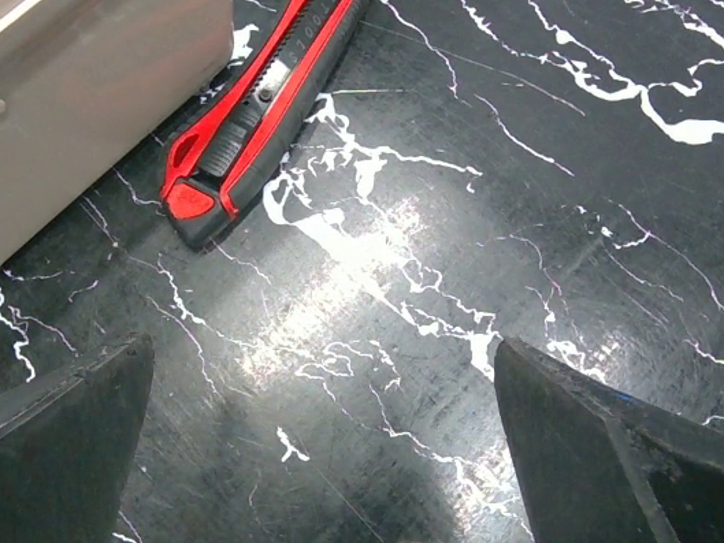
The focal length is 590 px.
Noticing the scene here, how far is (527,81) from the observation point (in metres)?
0.265

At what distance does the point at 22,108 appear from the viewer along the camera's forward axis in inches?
6.50

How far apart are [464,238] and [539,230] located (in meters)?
0.031

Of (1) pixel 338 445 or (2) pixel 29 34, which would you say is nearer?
(2) pixel 29 34

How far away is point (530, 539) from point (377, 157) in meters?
0.159

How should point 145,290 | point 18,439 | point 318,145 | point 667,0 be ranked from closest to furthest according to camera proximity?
point 18,439 < point 145,290 < point 318,145 < point 667,0

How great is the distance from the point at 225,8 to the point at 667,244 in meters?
0.197

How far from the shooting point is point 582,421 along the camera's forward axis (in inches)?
3.98

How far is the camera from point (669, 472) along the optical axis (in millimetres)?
76

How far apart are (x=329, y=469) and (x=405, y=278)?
0.259 feet

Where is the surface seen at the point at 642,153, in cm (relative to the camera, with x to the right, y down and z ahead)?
(11.9, -5.0, 25.9)

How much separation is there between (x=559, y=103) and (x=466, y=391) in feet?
0.436

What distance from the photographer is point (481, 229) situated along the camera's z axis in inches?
9.65

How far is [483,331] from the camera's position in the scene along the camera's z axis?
234 millimetres

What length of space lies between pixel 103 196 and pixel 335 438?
136mm

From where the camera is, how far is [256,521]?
0.210 meters

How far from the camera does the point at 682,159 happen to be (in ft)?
0.850

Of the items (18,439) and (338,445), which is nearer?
(18,439)

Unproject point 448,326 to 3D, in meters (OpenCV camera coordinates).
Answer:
(0.033, 0.021, 0.233)

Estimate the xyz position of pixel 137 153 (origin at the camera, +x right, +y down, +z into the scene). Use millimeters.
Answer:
(-95, -50, 245)

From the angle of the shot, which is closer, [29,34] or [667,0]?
[29,34]

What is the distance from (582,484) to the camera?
0.101 meters

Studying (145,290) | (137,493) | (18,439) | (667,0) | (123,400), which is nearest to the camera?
(18,439)
